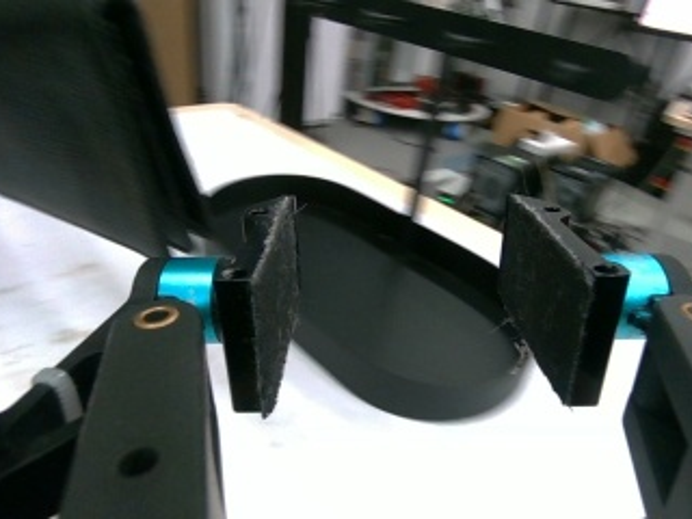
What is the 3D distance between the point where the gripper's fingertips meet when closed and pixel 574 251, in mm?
41

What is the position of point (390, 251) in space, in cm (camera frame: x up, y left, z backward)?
(0.7, -3.9, -40.9)

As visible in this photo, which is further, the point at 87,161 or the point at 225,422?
the point at 225,422

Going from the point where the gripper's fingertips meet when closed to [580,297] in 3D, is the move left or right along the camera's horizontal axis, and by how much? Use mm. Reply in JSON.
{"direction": "right", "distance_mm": 27}

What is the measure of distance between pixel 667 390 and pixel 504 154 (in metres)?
1.678

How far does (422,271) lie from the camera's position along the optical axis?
0.389 m

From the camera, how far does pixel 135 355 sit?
63 mm

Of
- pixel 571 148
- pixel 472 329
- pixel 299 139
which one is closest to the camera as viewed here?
pixel 472 329

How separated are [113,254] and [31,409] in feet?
1.081

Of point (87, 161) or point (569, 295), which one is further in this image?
point (87, 161)

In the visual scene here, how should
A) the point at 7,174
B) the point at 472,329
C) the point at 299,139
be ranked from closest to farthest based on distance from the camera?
the point at 7,174 → the point at 472,329 → the point at 299,139

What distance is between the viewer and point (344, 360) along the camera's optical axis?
0.266 m

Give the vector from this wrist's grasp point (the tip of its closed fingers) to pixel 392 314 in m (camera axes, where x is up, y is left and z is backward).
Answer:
(-0.033, -0.021, -0.227)

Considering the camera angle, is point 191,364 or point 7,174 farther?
point 7,174

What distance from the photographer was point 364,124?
2.878 metres

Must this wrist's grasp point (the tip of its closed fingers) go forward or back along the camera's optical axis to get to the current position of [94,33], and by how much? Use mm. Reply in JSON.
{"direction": "forward", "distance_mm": 22}

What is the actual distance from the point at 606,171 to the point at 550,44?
5.381ft

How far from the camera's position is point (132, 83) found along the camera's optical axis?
5.74 inches

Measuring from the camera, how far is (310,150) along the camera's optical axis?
0.610 m

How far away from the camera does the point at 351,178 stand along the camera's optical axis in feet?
1.796

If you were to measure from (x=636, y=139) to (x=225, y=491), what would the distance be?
292.0 centimetres

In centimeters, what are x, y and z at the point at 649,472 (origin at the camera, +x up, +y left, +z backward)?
(-3.3, -4.7, -7.0)

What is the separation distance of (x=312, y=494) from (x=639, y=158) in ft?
9.052

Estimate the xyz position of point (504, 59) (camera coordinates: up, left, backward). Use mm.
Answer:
(119, -95, -275)

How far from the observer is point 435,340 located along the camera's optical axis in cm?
32.0

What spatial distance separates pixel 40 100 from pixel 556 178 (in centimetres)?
168.6

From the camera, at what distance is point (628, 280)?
0.075 metres
